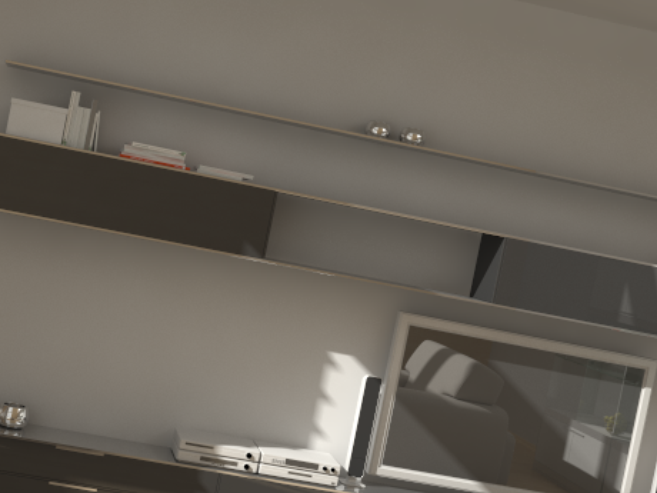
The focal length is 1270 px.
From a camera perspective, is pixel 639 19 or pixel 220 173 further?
pixel 639 19

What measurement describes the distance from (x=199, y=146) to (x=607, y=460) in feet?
7.64

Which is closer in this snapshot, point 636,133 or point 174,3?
point 174,3

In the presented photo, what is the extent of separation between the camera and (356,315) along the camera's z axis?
5.67 metres

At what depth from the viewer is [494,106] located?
18.9 feet

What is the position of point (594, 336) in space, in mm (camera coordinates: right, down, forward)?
(1211, 411, 5910)

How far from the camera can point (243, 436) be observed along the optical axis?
5.59m

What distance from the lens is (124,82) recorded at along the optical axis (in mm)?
5396

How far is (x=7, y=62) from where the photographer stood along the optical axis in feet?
16.7

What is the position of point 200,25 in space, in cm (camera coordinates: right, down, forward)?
(-55, -96, 545)

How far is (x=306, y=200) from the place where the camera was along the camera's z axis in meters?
5.59

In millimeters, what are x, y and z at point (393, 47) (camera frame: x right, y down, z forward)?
(284, -877, 5632)

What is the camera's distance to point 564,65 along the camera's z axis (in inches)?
228

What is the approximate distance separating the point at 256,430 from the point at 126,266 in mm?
930

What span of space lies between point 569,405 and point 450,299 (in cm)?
72

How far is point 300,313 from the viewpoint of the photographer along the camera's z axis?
562 centimetres

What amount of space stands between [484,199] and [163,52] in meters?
1.58

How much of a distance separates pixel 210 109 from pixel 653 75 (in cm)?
204

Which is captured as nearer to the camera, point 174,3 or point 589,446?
point 174,3

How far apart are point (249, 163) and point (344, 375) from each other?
1035mm

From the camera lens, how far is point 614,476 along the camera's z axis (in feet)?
19.3
